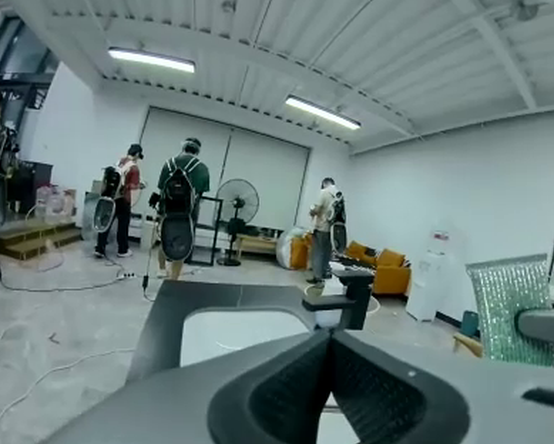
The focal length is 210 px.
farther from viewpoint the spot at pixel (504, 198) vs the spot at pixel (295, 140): spot at pixel (295, 140)
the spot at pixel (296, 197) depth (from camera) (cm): 492
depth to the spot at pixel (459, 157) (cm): 232
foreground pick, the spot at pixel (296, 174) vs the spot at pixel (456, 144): spot at pixel (456, 144)
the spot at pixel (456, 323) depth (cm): 193
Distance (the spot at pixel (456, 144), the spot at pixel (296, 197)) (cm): 339
